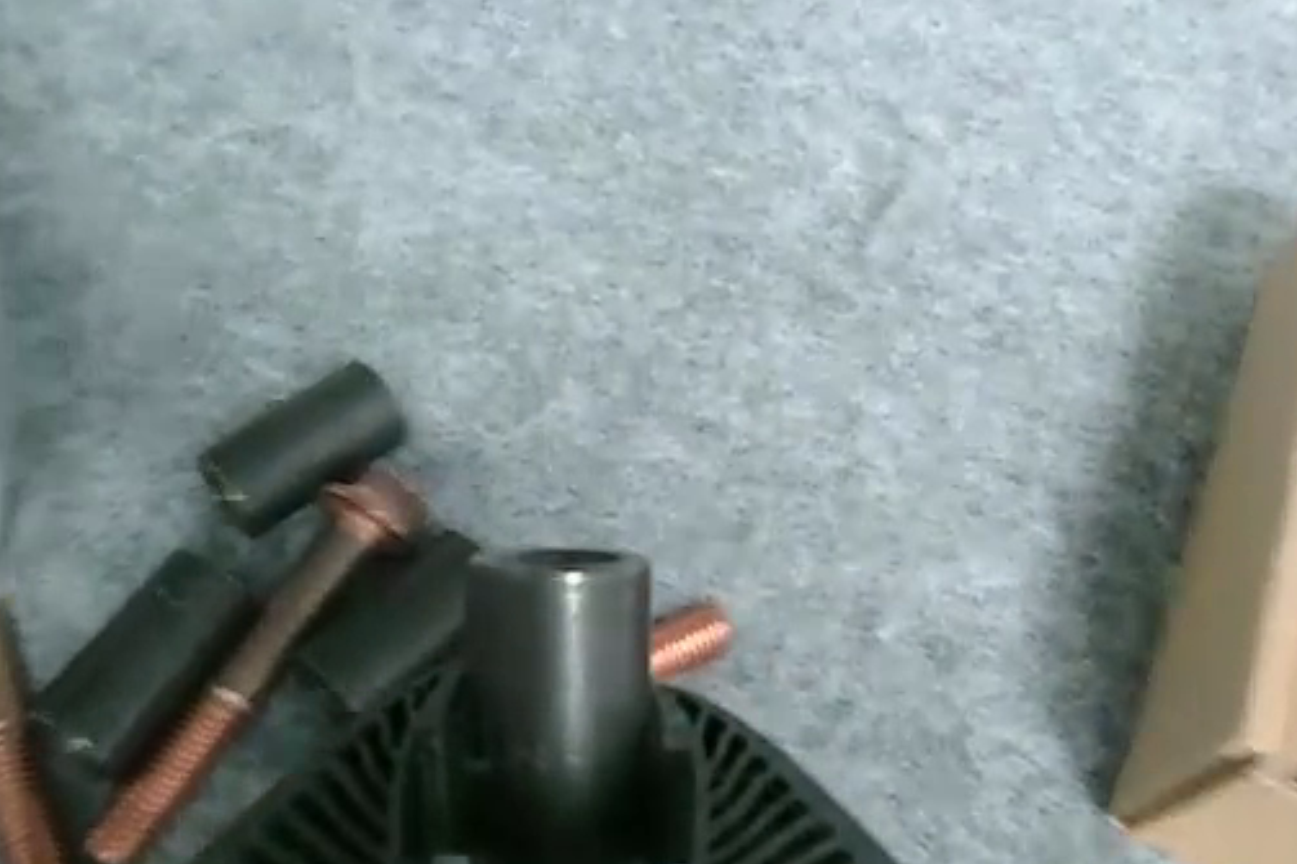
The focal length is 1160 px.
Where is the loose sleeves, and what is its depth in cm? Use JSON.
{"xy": [302, 442], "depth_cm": 19.8}
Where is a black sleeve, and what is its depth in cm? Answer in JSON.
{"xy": [555, 640], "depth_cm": 11.2}
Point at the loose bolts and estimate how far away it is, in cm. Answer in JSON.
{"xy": [272, 640], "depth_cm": 18.5}
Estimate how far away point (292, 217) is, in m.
0.240
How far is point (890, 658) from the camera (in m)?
0.206
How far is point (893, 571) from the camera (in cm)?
21.6
